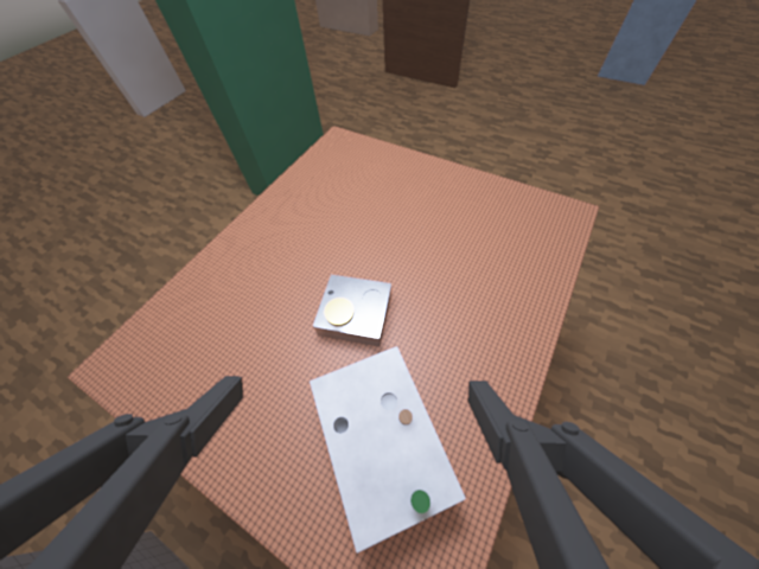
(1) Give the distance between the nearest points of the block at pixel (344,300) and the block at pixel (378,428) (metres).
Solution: about 0.038 m
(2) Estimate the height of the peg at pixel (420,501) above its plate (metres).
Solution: about 0.018 m
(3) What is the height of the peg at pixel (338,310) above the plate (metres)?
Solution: about 0.015 m
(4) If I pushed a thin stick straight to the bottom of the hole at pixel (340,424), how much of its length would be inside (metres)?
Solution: about 0.028 m
